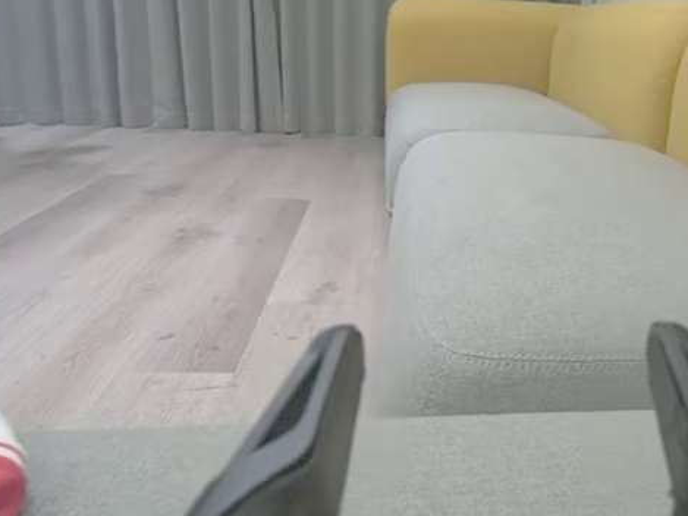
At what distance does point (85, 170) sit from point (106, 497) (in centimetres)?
259.8

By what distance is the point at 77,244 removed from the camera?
6.460 ft

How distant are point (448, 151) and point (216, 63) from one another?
2.560 m

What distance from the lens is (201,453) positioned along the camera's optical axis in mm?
368

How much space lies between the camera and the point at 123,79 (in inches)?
145.05

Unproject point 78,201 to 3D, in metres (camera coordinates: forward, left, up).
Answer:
(2.372, 0.778, 0.166)

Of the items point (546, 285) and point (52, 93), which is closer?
point (546, 285)

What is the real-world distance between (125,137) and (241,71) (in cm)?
62.0

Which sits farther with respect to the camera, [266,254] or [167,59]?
[167,59]

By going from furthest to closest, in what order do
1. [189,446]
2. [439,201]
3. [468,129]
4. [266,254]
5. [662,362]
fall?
1. [266,254]
2. [468,129]
3. [439,201]
4. [189,446]
5. [662,362]

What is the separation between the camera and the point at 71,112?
3.745m

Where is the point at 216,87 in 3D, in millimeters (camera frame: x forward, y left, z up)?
(3670, 587, 815)

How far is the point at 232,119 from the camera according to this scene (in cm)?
371.4

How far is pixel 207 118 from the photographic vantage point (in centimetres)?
371.5

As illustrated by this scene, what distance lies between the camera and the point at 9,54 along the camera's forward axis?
12.053ft

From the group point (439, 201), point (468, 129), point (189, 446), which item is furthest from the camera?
point (468, 129)

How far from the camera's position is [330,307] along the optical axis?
154.7 centimetres

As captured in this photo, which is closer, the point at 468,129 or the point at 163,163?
the point at 468,129

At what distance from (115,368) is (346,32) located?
2618 mm

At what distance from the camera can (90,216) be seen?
221.1 centimetres

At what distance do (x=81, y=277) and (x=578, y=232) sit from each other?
49.89 inches

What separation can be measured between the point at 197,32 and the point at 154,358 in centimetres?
259.3

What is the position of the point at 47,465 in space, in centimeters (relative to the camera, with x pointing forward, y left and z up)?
(36.9, 13.8, -9.9)
